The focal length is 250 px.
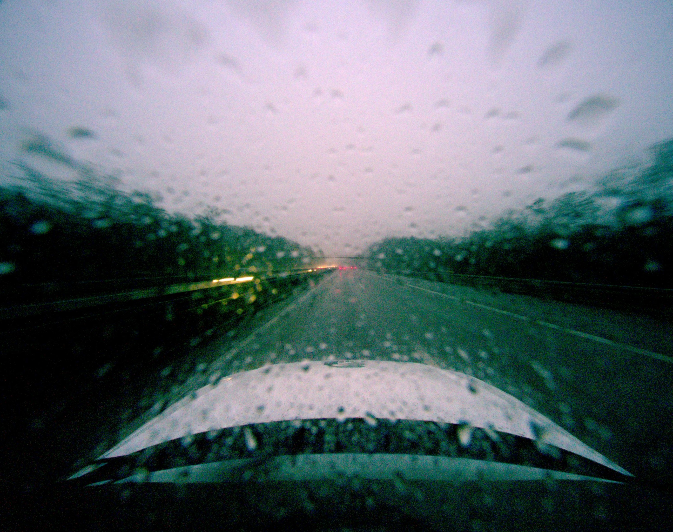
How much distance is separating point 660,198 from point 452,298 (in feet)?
145

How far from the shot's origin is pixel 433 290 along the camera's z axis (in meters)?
15.0

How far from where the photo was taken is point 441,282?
23152mm

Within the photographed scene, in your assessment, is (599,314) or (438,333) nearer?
(438,333)

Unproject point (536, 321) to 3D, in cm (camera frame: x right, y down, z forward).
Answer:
(521, 149, 671)

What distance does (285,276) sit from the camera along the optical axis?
61.4 feet

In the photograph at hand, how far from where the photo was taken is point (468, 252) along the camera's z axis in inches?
2252

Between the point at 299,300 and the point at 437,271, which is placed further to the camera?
the point at 437,271

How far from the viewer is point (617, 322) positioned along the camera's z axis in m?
6.43

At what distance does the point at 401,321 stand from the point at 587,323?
15.2ft

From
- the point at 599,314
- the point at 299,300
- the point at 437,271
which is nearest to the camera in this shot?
the point at 599,314

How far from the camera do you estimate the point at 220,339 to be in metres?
5.37

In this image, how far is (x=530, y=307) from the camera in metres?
8.88

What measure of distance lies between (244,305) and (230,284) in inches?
444

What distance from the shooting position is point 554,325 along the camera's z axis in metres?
6.23

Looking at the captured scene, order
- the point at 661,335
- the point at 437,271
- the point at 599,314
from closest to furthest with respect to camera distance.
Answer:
the point at 661,335, the point at 599,314, the point at 437,271

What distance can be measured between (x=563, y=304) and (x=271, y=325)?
1076 cm

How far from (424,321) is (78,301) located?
708cm

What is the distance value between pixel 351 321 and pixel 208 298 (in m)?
4.15

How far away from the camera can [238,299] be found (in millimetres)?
10690

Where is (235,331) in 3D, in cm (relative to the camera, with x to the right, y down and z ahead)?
(-261, 162, 617)

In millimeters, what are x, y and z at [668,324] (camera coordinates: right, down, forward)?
(8148, 1467, 6275)
